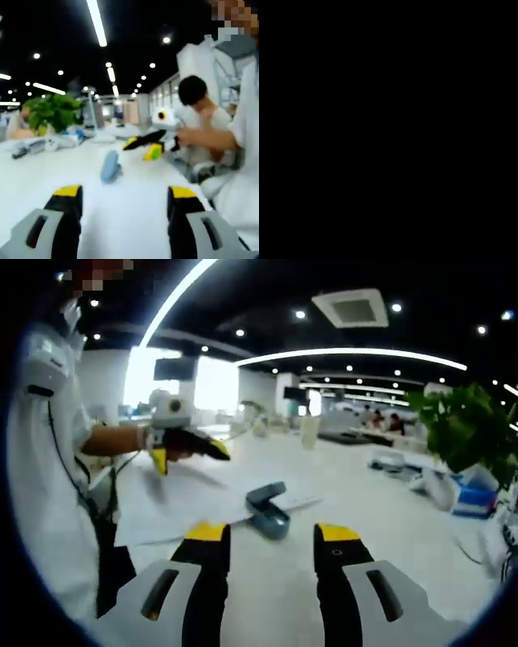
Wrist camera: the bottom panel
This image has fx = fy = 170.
Query: Camera-to-spot at pixel [240, 494] range in metres? Answer in a sentence.
Result: The spot at pixel [240, 494] is at a depth of 0.256 meters.
Query: Checking: how far is the white paper sheet at pixel [174, 503] from the blue-grey hole punch at pixel [268, 509] in metres? Answer in a sentence.
Result: The Euclidean distance from the white paper sheet at pixel [174, 503] to the blue-grey hole punch at pixel [268, 509] measures 0.132 meters.
Query: From this vantage point, how far off is the white paper sheet at pixel [174, 503] in metres? Answer in a sentence.
Result: Along the camera's viewing axis, the white paper sheet at pixel [174, 503] is 0.203 meters out.
Query: depth of the spot at pixel [385, 334]
Use metres. Answer in a sentence.
Result: The estimated depth of the spot at pixel [385, 334] from the camera is 2.380 meters.
Query: Compute the depth of the spot at pixel [356, 406] in camera coordinates. Use metres. Answer in a sentence.
Result: The z-distance from the camera to the spot at pixel [356, 406] is 4.737 meters.
